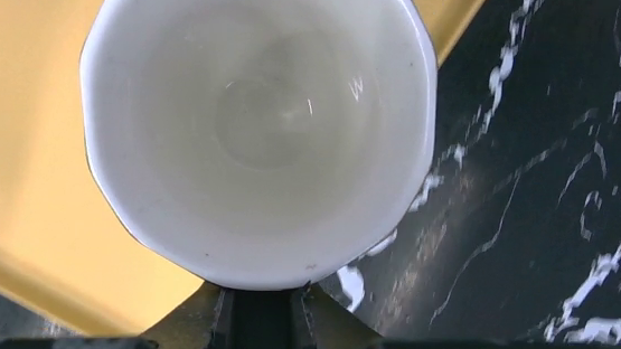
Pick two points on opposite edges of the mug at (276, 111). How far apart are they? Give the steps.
Actual span ~ 7.8 cm
Edges: (83, 111), (434, 111)
Span in pixels = 434 - 83 = 351 px
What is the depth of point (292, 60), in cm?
12.0
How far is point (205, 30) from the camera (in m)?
0.110
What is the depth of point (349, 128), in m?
0.116
